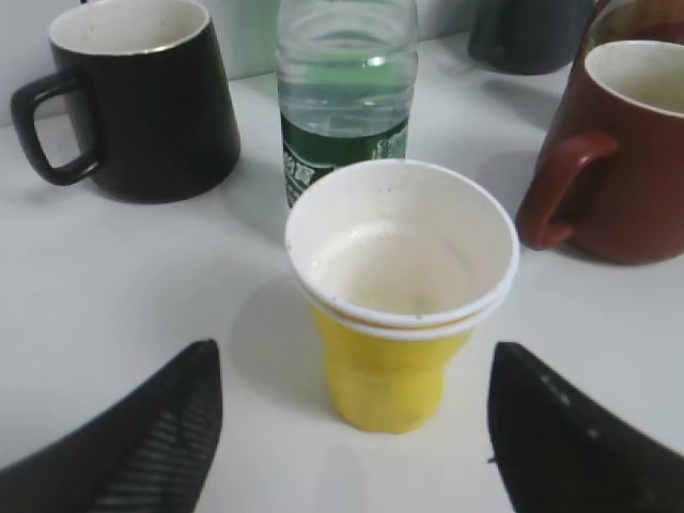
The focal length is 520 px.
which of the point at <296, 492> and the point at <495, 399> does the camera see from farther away The point at <296, 492>.
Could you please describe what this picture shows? A yellow cup-like object with a wide white rim stands on a white surface between two dark gripper fingers, with black and reddish-brown mugs and a clear bottle with a green label behind it.
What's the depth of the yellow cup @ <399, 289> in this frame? 195 mm.
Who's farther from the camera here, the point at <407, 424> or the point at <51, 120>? The point at <51, 120>.
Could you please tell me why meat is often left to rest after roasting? Resting helps the meat hold on to its juices when it is sliced.
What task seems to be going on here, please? The gripper seems to be lining up with an object on the table, perhaps to pick it up.
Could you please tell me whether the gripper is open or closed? The gripper is open.
